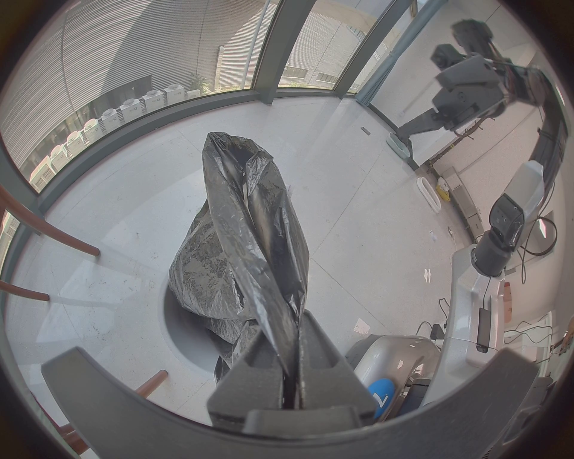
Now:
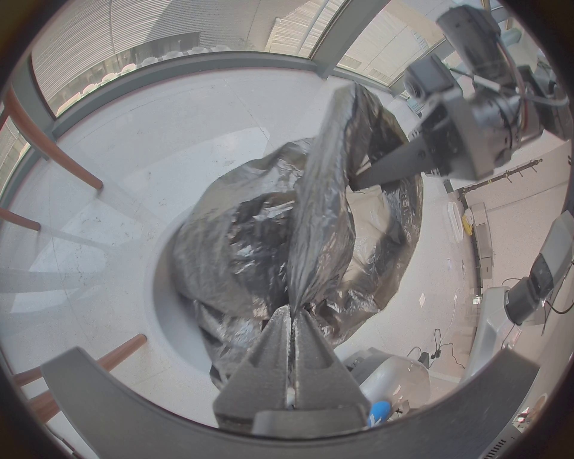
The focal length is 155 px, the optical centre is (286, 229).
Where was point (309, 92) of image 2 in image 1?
[257, 122]
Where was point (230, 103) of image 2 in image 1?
[190, 154]
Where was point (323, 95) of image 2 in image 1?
[271, 120]
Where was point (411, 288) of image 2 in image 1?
[398, 270]
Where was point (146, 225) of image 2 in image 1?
[146, 278]
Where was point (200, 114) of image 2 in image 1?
[166, 171]
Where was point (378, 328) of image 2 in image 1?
[374, 316]
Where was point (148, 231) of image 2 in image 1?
[148, 282]
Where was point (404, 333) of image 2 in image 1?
[405, 313]
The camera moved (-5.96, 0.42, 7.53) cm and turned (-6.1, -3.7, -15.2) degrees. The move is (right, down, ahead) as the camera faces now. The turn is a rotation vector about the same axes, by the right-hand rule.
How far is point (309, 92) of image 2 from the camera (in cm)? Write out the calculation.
Match in image 1: (257, 122)
Lens distortion: too large to triangulate
Depth by eye ≈ 65.7 cm
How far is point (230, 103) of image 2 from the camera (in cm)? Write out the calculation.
Match in image 1: (190, 154)
Lens distortion: too large to triangulate
Depth by eye ≈ 46.7 cm
